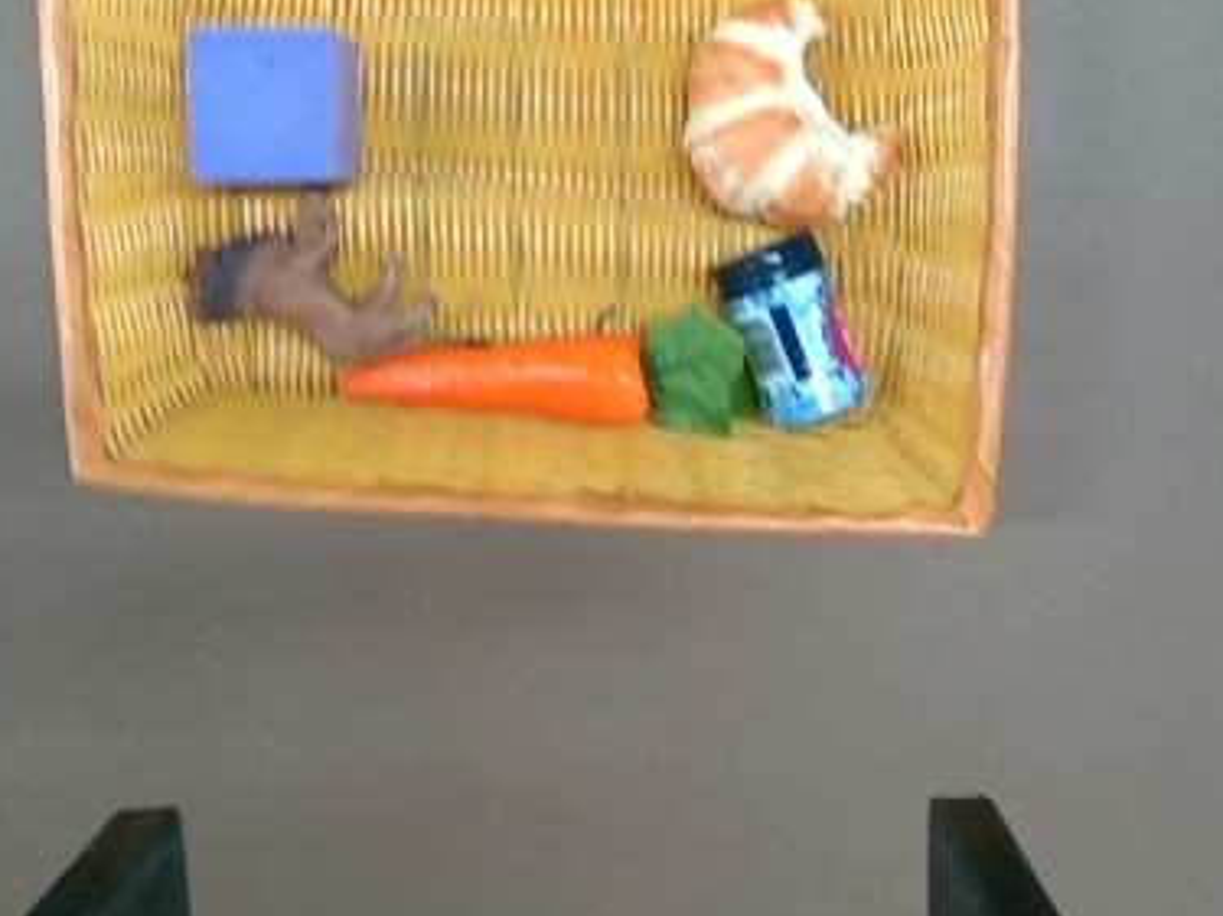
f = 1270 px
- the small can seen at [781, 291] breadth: 4.0 cm
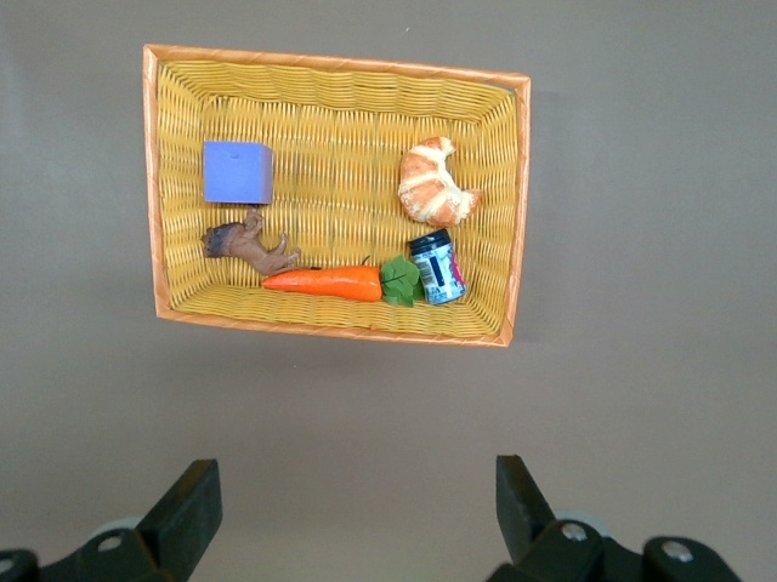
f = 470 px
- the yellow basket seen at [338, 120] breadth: 39.6 cm
